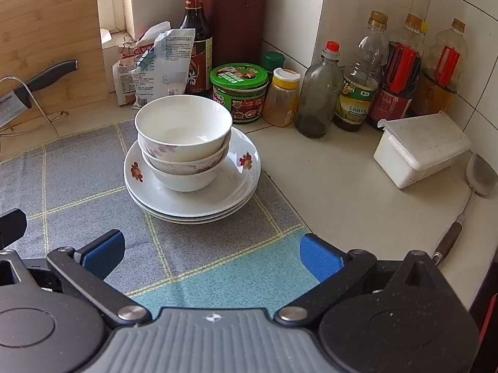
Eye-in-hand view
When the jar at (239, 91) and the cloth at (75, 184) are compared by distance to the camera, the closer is the cloth.
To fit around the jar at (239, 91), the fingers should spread 92 millimetres.
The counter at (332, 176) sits 397 millimetres from the camera.
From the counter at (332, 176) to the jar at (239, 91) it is 202 millimetres.
